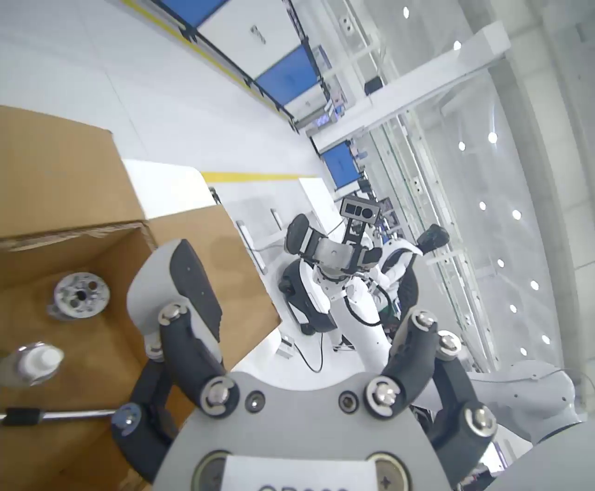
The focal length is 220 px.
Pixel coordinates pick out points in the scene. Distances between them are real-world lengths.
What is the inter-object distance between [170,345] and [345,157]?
19.890ft

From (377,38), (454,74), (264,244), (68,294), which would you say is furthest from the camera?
(377,38)

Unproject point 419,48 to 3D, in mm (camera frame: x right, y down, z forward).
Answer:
(2519, -4287, 4503)

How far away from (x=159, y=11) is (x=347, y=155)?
4.45 meters

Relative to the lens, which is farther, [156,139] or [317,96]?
[317,96]

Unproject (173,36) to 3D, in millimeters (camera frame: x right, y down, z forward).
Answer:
(-1235, -1988, 1956)

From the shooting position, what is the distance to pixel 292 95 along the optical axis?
3.99 m

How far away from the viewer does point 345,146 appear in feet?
18.10

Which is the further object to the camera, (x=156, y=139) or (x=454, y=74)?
(x=454, y=74)

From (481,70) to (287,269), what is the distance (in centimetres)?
483.2

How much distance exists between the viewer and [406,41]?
15.217 ft

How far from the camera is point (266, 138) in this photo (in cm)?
319.1

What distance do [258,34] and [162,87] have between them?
1661mm

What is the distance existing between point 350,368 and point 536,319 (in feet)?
15.28

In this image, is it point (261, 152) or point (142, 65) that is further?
point (261, 152)

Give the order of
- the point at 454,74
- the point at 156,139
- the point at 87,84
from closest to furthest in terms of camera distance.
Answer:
the point at 87,84 < the point at 156,139 < the point at 454,74

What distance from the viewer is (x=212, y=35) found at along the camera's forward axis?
226.1cm

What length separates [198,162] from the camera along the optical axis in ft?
5.50

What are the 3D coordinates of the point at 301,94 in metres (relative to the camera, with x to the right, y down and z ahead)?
(-0.026, -2.840, 4.090)

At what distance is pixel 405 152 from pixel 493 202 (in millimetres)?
2382

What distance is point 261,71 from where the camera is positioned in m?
3.12

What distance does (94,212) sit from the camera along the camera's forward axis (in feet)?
0.71

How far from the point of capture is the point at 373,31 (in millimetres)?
4667
